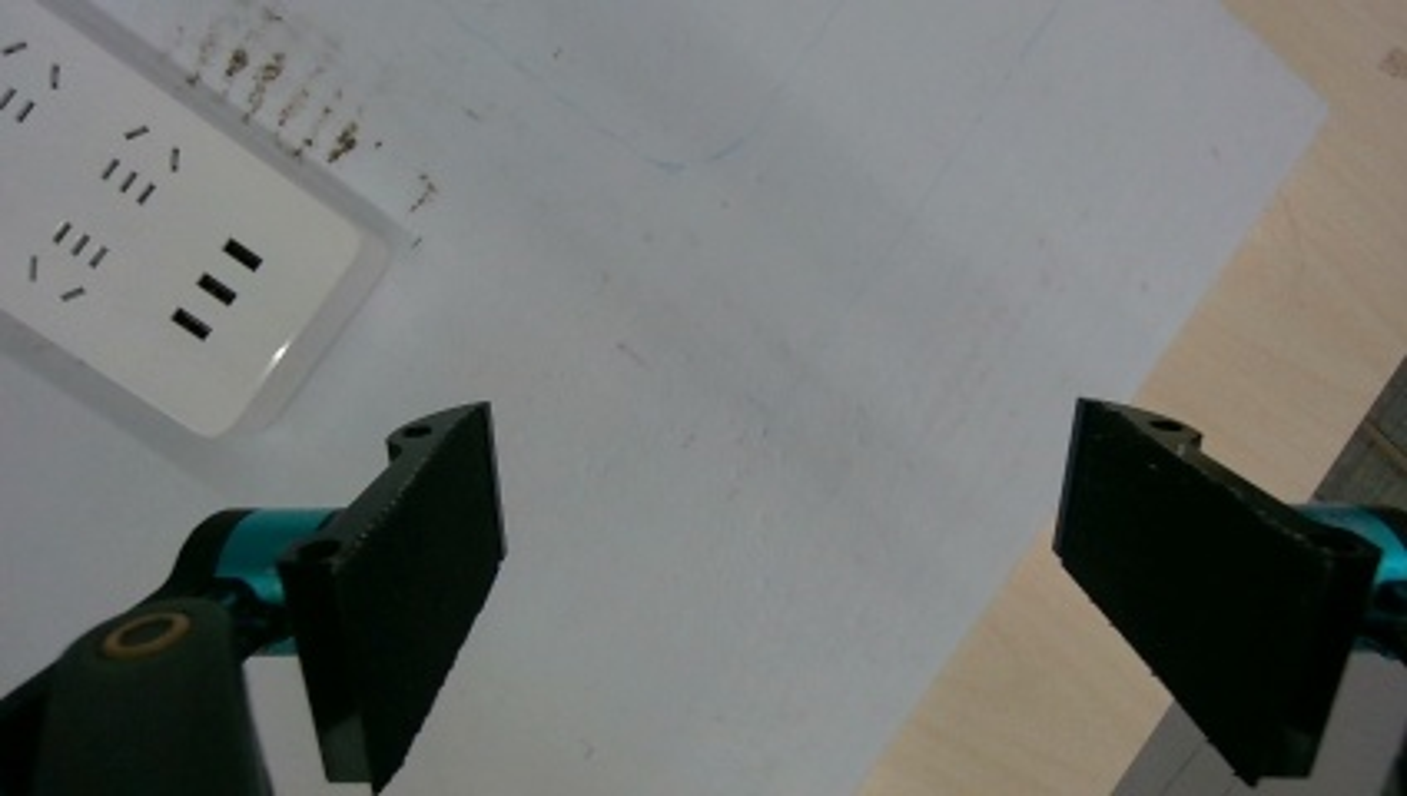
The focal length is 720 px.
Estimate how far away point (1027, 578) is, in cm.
30.3
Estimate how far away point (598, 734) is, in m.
0.284
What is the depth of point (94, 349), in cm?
23.0
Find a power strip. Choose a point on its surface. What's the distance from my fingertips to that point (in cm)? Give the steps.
Where the fingertips would meet: pixel (759, 439), depth ≈ 11.2 cm
Power strip: pixel (194, 260), depth ≈ 23.1 cm
Forward = object depth - fingertip depth = 23.1 - 11.2 = 11.9 cm
Right of the fingertips ≈ -17.3 cm
Down from the fingertips ≈ -5.1 cm
Total distance = √(forward² + right² + down²) = √(11.9² + (-17.3)² + (-5.1)²) = 21.6 cm
